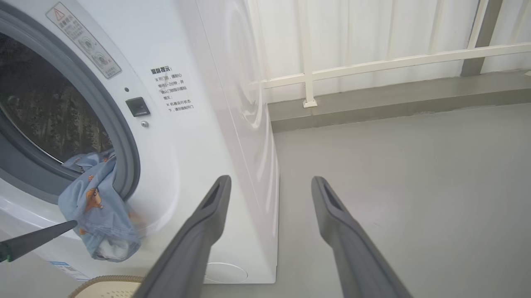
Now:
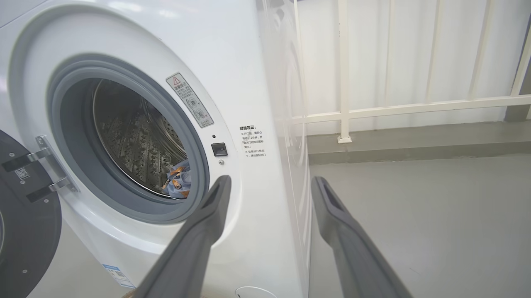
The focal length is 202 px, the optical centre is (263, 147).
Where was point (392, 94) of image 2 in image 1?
[355, 53]
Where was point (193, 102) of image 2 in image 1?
[88, 44]
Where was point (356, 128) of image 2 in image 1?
[322, 92]
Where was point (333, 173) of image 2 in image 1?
[300, 140]
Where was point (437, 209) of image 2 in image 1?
[399, 164]
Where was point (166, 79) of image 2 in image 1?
[46, 13]
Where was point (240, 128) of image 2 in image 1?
[152, 71]
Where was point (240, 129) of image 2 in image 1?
[153, 73]
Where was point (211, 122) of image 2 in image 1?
[118, 70]
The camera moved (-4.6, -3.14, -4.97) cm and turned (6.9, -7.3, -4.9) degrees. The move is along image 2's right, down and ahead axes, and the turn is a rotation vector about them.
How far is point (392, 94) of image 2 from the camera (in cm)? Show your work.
Match in image 1: (355, 53)
Lens distortion: small
Corrected for the turn = (355, 53) rotated by (-6.9, 7.3, 4.9) degrees = (390, 85)
Disparity in y = 85 - 94 = -9 px, too small to triangulate
Depth ≈ 92.7 cm
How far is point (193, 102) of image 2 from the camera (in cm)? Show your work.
Match in image 1: (88, 44)
Lens distortion: too large to triangulate
Depth ≈ 28.0 cm
